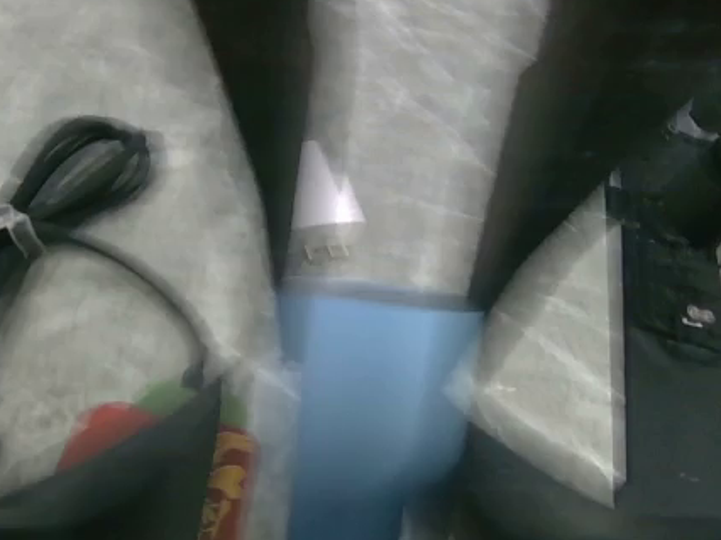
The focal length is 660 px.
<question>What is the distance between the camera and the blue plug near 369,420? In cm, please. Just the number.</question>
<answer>9.9</answer>
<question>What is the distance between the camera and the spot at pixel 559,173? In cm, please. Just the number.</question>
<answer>8.2</answer>
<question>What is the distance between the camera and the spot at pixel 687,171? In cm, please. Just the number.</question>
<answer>43.9</answer>
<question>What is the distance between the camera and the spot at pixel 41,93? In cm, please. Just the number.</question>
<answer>37.9</answer>
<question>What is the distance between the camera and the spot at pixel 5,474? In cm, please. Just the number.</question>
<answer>27.3</answer>
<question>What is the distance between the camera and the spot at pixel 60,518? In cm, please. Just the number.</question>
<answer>7.1</answer>
